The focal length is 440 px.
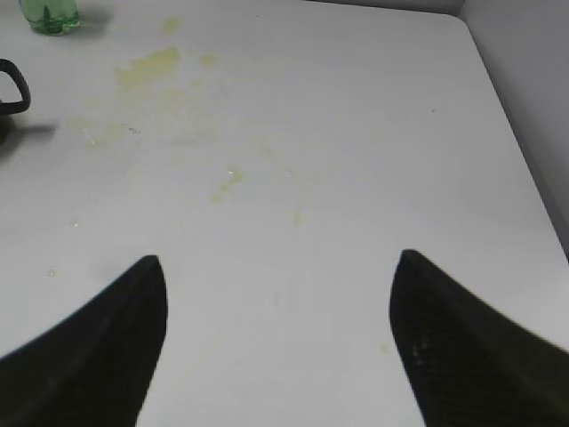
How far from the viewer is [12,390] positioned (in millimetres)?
63

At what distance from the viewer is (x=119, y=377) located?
3.47 inches

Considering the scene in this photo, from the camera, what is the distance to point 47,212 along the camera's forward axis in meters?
0.365

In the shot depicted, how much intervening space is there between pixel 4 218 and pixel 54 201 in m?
0.038

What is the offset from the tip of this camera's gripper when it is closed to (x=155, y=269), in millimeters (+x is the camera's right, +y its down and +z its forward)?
(-31, -7, -13)

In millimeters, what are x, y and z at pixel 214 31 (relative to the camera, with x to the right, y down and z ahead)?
(-91, -209, 555)

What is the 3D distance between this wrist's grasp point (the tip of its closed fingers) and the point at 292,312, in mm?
217

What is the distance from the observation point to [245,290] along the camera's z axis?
337 millimetres

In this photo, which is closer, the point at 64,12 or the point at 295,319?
the point at 295,319

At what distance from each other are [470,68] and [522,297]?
0.309m

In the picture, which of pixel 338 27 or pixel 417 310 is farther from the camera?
pixel 338 27

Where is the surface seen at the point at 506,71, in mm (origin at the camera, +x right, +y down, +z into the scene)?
(264, -151, 528)

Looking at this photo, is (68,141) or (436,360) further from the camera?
(68,141)

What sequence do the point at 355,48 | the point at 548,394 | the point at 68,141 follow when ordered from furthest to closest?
1. the point at 355,48
2. the point at 68,141
3. the point at 548,394

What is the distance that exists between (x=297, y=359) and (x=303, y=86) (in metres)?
0.307

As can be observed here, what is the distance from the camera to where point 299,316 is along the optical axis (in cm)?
32.8

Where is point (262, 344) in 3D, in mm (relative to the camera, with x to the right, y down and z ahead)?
(-17, 105, 312)

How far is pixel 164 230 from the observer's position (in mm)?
363

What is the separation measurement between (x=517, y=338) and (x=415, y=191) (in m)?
0.345

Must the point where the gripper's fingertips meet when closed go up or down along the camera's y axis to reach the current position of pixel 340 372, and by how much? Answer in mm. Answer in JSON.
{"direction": "down", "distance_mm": 97}

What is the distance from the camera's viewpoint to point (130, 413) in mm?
95

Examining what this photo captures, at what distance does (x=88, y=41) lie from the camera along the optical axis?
1.703 ft

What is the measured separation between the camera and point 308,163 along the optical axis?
425 mm

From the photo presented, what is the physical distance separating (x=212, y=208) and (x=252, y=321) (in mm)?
108

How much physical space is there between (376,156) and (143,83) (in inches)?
10.35

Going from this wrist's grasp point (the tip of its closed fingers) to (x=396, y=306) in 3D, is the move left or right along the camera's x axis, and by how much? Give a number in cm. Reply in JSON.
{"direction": "right", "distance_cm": 3.1}

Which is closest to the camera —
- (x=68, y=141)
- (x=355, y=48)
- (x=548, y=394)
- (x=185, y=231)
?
(x=548, y=394)
